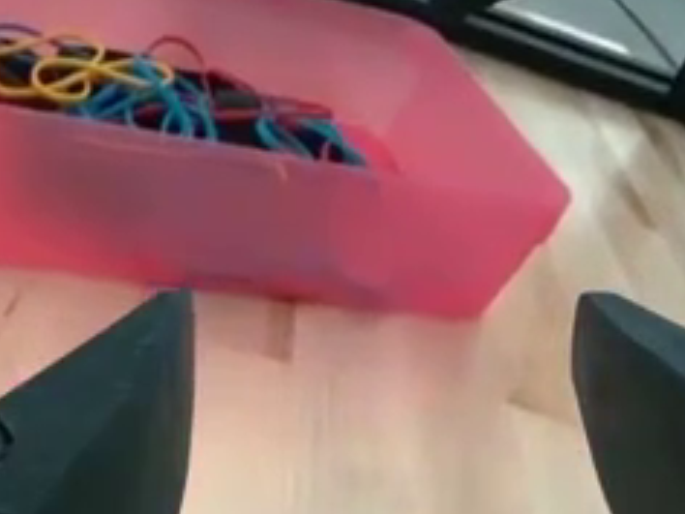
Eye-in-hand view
How much distance lies between the surface at x=207, y=265 and the surface at x=190, y=117, point to point in metres? Reply in plain English.
=> It comes to 0.086 meters.
How much distance lies between the surface at x=645, y=396 and the surface at x=364, y=500, point to point in metres? Reply in plain English.
=> It comes to 0.244 meters.
How much distance lies between the surface at x=428, y=492 and the surface at x=346, y=103, point to point in metres? Reply in plain English.
=> It comes to 0.259 meters.
